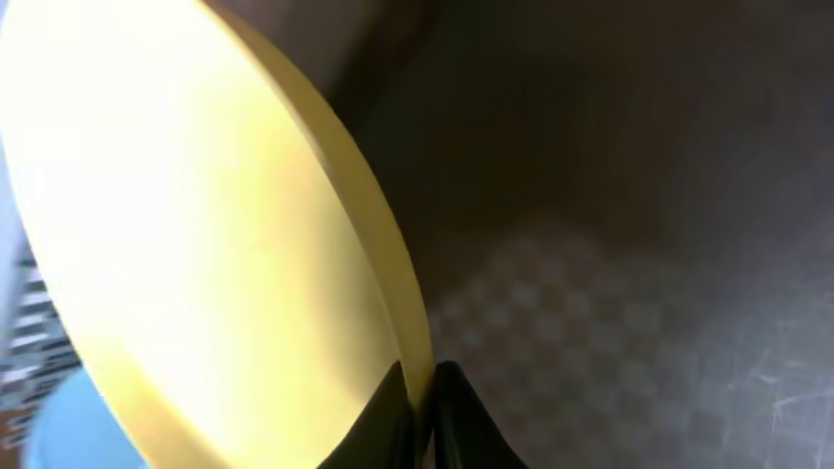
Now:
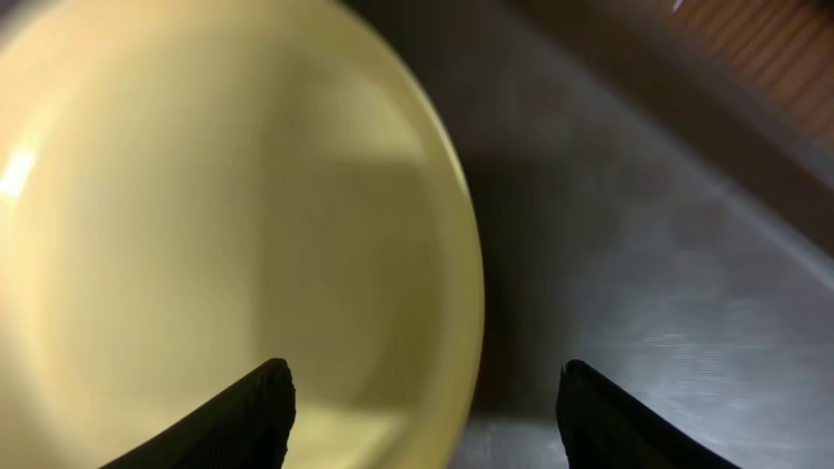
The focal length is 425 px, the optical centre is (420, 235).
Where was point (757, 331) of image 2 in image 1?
out of view
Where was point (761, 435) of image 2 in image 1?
out of view
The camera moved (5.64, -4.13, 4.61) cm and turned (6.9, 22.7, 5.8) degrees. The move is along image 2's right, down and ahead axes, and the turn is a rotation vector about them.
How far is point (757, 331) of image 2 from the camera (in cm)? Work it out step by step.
In image 1: out of view, so can't triangulate
Estimated depth: about 11.0 cm
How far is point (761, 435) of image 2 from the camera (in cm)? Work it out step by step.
In image 1: out of view, so can't triangulate
Estimated depth: about 11.1 cm
